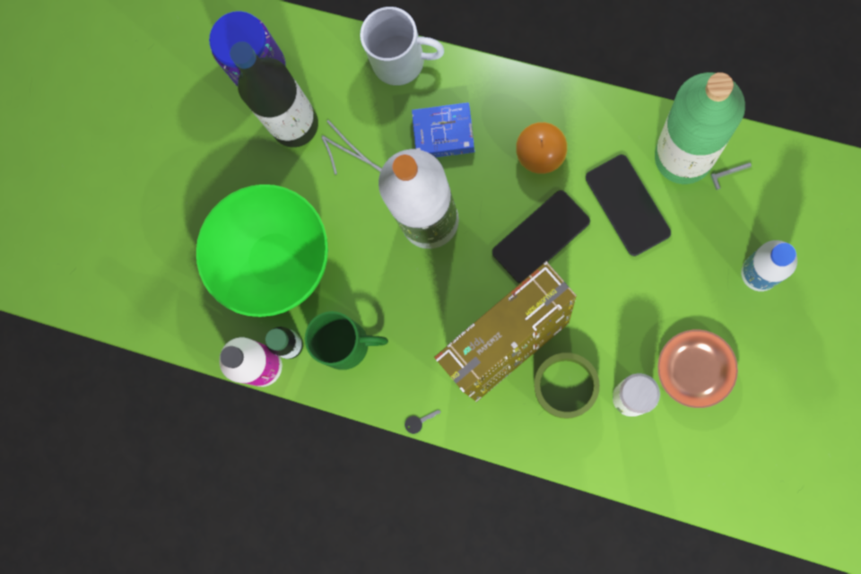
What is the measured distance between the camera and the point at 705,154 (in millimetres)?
1404

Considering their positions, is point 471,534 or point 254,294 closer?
point 254,294

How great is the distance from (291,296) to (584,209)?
18.03 inches

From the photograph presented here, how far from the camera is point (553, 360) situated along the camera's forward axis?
4.898 feet

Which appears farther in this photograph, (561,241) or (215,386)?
(215,386)

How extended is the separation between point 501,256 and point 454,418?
24.9 cm

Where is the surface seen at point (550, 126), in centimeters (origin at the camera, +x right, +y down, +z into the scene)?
(17.5, -23.4, 153.2)

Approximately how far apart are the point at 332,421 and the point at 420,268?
2.833 ft

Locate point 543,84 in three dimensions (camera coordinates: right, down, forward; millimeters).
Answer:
(173, -309, 1605)

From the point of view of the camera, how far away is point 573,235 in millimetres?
1557

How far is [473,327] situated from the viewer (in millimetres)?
1266

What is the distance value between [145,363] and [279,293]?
3.106ft

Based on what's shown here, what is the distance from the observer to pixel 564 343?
1.543 meters

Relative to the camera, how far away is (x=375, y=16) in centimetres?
154.7

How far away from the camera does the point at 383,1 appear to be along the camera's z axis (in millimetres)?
2491

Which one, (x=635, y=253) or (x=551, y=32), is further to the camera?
(x=551, y=32)

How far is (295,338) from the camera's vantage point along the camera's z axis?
1.530 m

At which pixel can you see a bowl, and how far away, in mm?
(262,250), 1606 mm
